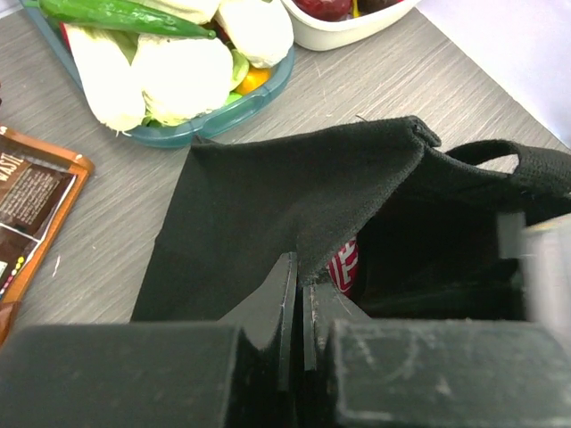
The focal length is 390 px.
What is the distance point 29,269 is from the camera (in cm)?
41.3

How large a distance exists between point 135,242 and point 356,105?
0.360m

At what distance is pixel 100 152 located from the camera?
0.490 meters

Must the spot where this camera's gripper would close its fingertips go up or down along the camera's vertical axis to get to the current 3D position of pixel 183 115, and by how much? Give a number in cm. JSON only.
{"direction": "up", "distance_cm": 12.6}

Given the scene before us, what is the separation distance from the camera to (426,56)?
0.623 meters

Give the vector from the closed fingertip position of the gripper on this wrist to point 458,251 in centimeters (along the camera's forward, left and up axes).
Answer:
(3.1, -7.8, 0.1)

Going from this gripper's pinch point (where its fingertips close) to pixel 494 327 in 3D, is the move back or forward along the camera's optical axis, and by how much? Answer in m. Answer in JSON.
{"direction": "back", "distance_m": 0.116}

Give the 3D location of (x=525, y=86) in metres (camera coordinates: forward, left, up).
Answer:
(0.628, -0.408, 0.216)

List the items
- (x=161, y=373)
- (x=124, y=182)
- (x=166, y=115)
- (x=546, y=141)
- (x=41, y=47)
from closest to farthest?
(x=161, y=373), (x=166, y=115), (x=124, y=182), (x=41, y=47), (x=546, y=141)

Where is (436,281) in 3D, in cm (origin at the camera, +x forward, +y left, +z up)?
(18.8, -7.5, -3.4)

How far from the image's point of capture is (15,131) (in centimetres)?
43.9

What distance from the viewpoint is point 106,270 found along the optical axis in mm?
445

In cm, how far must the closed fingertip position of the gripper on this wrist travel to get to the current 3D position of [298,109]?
43.8

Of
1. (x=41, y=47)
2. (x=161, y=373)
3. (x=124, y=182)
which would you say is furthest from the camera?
(x=41, y=47)

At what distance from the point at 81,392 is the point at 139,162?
0.496 m

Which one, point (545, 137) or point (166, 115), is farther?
point (545, 137)

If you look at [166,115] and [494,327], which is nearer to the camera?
[494,327]

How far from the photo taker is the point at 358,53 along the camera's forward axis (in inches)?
23.74

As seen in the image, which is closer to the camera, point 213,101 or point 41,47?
point 213,101

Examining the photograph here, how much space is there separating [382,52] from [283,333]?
0.623 metres

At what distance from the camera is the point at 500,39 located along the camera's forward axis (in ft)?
2.077

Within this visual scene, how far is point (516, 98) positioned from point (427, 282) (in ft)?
1.909

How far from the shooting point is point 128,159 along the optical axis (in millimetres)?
492

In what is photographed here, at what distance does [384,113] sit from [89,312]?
1.539 ft

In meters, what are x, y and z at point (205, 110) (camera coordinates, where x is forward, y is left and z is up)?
(0.438, 0.089, 0.117)

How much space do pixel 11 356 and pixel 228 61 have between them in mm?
458

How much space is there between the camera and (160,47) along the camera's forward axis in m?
0.414
